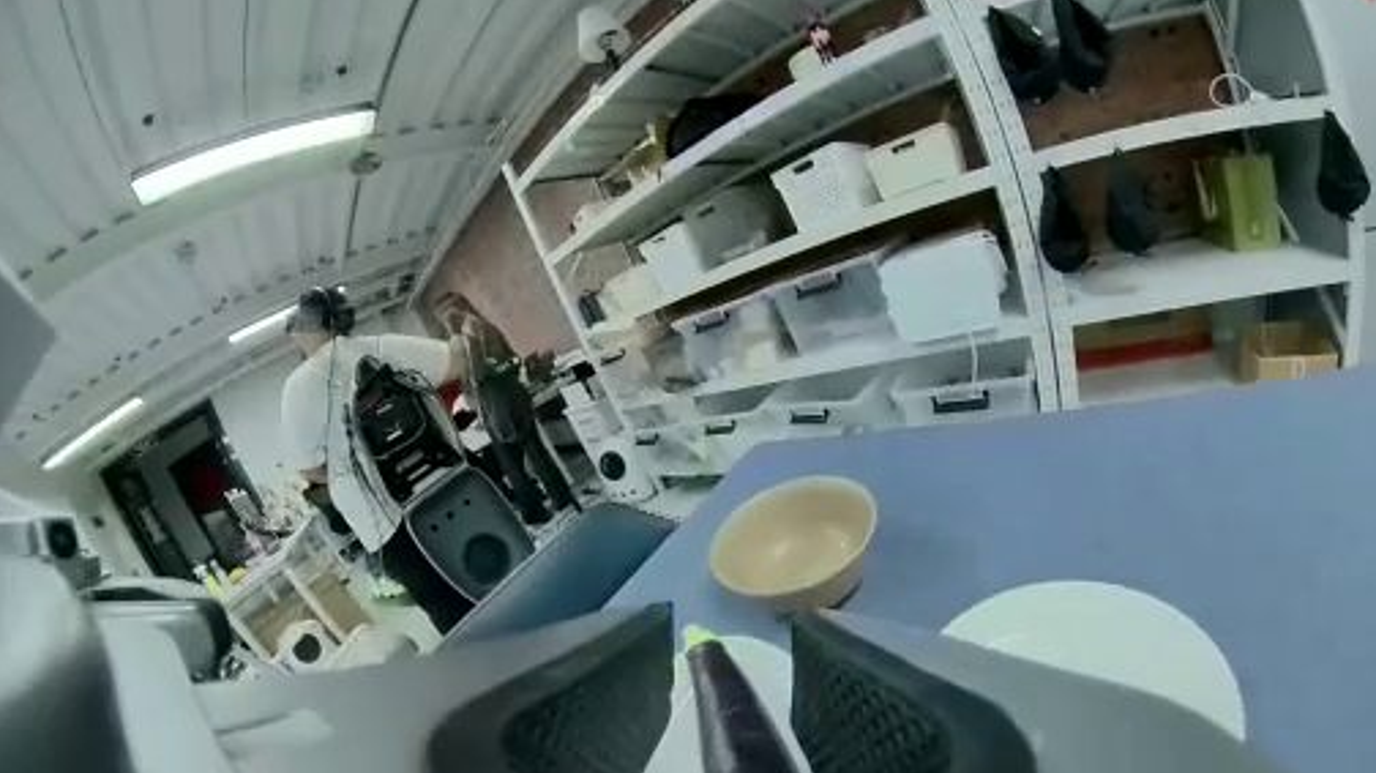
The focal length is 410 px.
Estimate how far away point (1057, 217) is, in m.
0.789
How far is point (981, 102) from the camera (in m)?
0.780
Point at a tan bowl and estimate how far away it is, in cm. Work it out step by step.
Position in the image: (790, 553)
Edge pixels: (727, 521), (861, 558)
Size in the image = sqrt((861 - 727)**2 + (558 - 521)**2) = 139 px
True size ~ 10.4 cm
Distance from the camera = focal length * true size / size in the image = 410 * 10.4 / 139 = 30.7 cm
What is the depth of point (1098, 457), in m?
0.250
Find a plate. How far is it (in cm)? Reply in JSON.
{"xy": [1093, 629], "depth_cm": 15.0}
